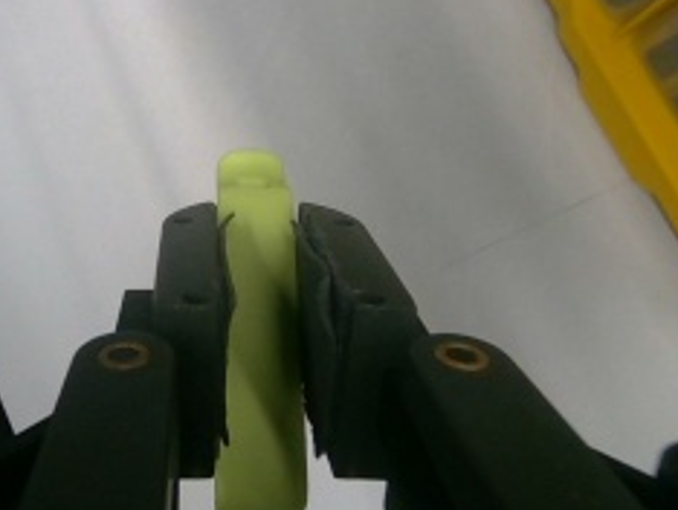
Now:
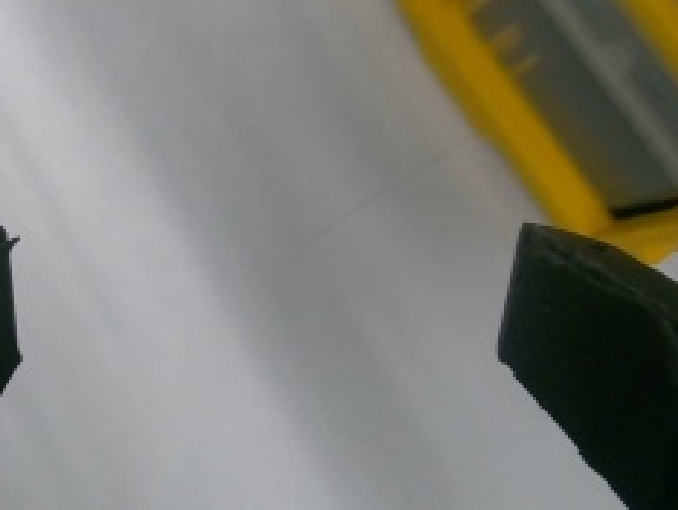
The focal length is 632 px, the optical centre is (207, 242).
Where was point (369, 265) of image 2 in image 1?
[498, 305]
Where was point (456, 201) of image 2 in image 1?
[601, 249]
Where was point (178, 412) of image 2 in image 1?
hidden
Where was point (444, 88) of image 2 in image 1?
[601, 127]
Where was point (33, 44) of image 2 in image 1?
[174, 46]
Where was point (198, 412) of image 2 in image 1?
hidden
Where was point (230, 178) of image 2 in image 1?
[359, 199]
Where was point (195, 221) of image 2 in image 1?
hidden
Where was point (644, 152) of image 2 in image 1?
out of view
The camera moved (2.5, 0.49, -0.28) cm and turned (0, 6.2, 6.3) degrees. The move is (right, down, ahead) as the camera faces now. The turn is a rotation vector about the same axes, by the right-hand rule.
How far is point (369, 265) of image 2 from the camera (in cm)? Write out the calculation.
In image 1: (498, 305)
Lens distortion: small
Corrected for the turn = (498, 305) rotated by (0, -6.2, -6.3) degrees = (424, 275)
Parallax in x = 424 - 369 = 55 px
Pixels from centre = 424 - 207 = 217 px
Depth = (focal length * move right - pixels from centre * move ahead) / parallax = (632 * 2.5 - 217 * (-0.28)) / 55 = (1580 - (-60.76)) / 55 = 1640.76 / 55 = 29.8 cm
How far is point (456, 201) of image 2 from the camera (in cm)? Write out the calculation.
In image 1: (601, 249)
Lens distortion: small
Corrected for the turn = (601, 249) rotated by (0, -6.2, -6.3) degrees = (510, 211)
Parallax in x = 510 - 456 = 54 px
Pixels from centre = 510 - 207 = 303 px
Depth = (focal length * move right - pixels from centre * move ahead) / parallax = (632 * 2.5 - 303 * (-0.28)) / 54 = (1580 - (-84.84)) / 54 = 1664.84 / 54 = 30.8 cm
